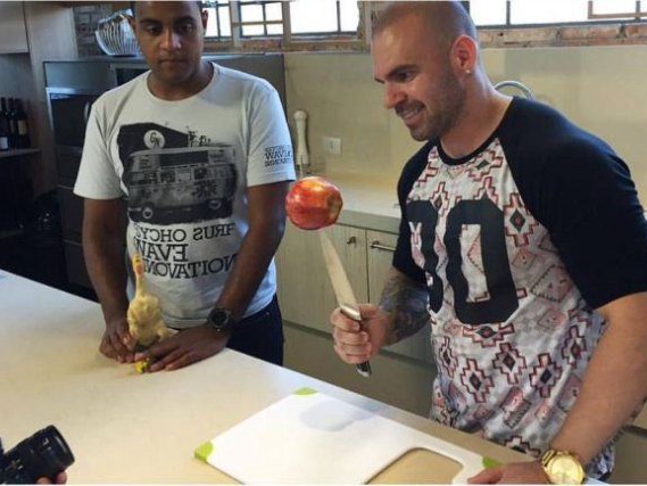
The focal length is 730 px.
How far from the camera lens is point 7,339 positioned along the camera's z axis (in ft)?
5.06

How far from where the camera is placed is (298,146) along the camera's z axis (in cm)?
319

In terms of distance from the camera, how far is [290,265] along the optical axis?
9.04 feet

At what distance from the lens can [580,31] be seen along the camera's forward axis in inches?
96.3

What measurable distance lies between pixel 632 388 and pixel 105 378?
35.6 inches

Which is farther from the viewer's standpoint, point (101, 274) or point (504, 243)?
point (101, 274)

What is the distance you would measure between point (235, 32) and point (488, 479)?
3018mm

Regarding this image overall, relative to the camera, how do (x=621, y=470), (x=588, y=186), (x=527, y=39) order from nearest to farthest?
(x=588, y=186)
(x=621, y=470)
(x=527, y=39)

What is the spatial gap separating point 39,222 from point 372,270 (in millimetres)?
2466

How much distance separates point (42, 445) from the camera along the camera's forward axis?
817mm

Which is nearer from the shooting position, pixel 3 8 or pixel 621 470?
pixel 621 470

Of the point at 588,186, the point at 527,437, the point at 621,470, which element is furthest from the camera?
the point at 621,470

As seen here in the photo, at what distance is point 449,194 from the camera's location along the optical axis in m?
1.16

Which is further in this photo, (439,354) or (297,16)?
(297,16)

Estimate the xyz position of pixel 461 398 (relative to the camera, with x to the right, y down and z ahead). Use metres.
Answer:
(0.23, 0.26, 1.22)

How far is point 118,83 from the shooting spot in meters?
3.20

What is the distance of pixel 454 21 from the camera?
109cm

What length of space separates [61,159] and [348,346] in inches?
123

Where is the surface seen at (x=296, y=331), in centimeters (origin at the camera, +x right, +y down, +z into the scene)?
(-11, 35, 286)

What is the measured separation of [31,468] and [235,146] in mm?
891

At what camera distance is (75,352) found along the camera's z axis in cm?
147

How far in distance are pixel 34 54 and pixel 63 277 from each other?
1.26m

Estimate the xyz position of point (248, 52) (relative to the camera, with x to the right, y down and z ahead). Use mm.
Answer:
(-357, -902, 3443)
